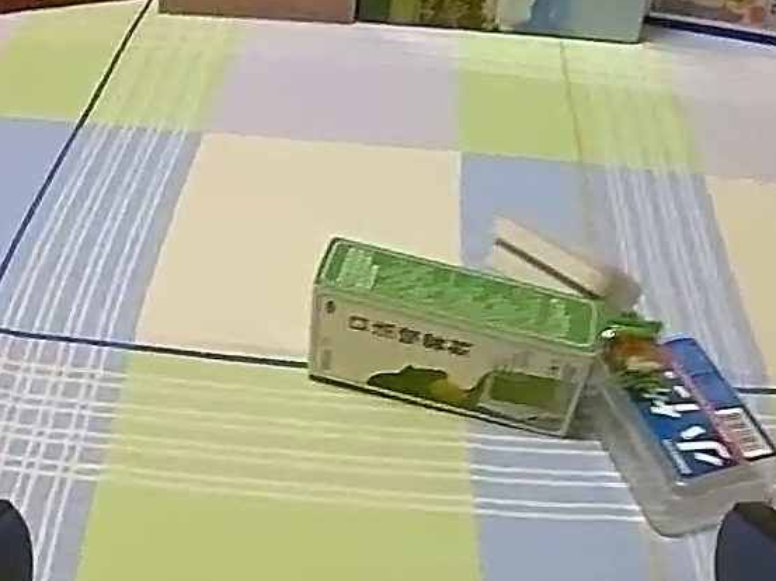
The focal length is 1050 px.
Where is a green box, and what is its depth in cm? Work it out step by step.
Position in the image: (399, 324)
Opposite edges: (312, 304), (591, 371)
Size in pixels = sqrt((591 - 312)**2 + (371 - 304)**2) = 287 px
Real size ~ 11.3 cm
Depth = focal length * real size / size in pixels = 1050 * 11.3 / 287 = 41.3 cm
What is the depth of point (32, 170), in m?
0.538
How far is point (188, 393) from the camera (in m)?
0.431
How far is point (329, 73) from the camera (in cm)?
64.3
